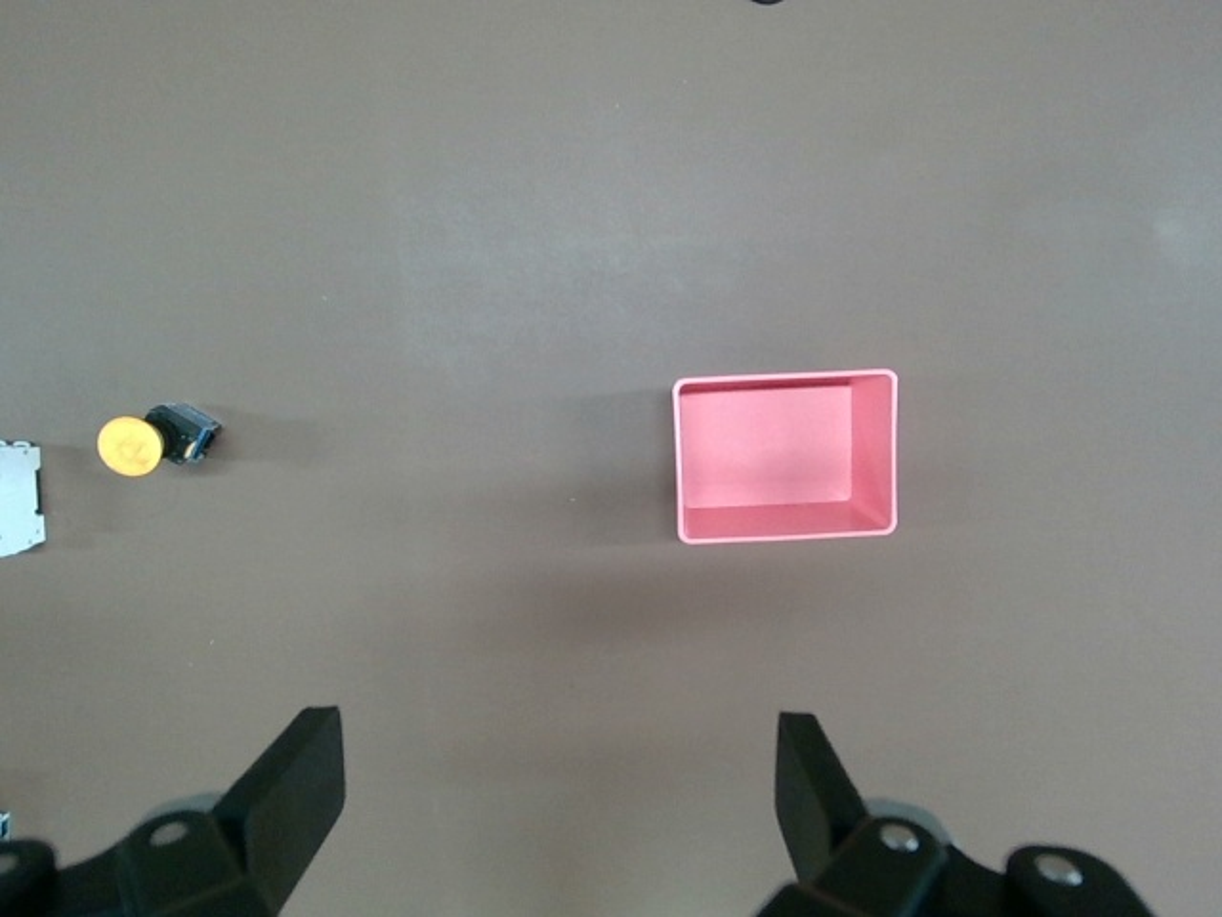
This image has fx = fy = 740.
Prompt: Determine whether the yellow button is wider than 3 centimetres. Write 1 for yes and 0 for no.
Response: 1

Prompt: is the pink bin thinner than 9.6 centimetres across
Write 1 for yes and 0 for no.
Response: 0

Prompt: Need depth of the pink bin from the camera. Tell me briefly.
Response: 54.9 centimetres or so.

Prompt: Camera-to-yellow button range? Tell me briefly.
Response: Around 47.2 centimetres.

